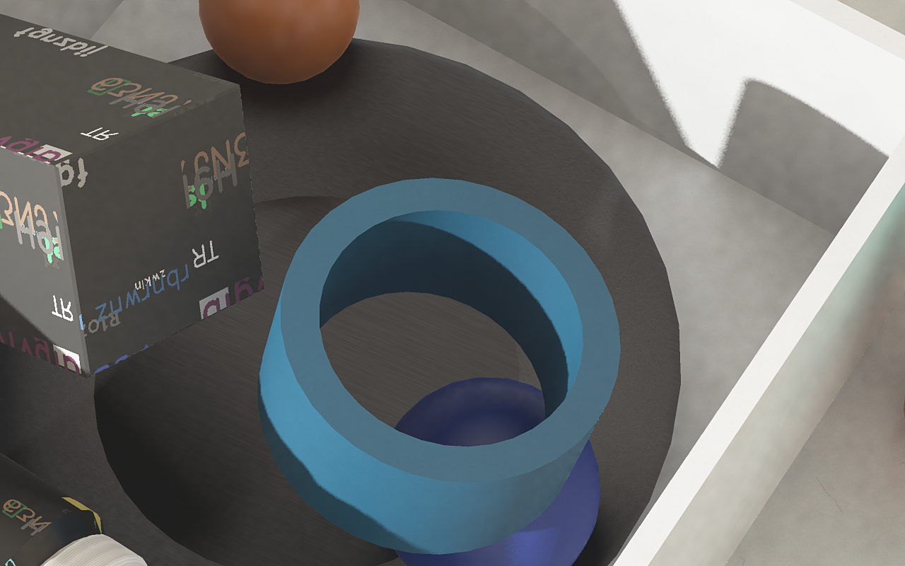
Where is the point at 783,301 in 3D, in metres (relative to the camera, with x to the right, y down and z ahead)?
(0.111, 0.006, 0.916)

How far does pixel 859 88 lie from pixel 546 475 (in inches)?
6.95

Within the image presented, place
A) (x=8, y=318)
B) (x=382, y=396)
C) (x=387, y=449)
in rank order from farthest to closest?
(x=382, y=396) → (x=8, y=318) → (x=387, y=449)

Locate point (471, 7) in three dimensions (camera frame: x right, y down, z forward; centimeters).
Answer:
(0.7, -9.6, 95.1)

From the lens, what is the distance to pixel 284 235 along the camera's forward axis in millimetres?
926

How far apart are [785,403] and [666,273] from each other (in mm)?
93

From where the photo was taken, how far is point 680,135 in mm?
936

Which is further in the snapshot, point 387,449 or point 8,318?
point 8,318

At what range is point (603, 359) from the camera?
771 millimetres

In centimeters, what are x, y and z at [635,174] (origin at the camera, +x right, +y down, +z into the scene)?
(6.3, -3.8, 94.0)

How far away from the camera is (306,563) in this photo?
86.9 cm

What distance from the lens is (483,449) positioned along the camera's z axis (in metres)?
0.75

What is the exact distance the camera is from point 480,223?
79.0 centimetres

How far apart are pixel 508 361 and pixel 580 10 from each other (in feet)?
0.39

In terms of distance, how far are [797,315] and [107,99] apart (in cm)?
20.9

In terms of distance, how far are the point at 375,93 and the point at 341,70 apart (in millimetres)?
14

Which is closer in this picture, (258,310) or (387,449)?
(387,449)

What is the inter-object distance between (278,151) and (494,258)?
157 millimetres

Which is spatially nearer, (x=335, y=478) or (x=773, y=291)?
(x=335, y=478)

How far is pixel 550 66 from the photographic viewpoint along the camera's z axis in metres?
0.95

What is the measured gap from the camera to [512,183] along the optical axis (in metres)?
0.92

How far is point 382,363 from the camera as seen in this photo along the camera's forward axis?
2.962 feet

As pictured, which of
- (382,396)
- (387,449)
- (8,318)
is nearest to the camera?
(387,449)
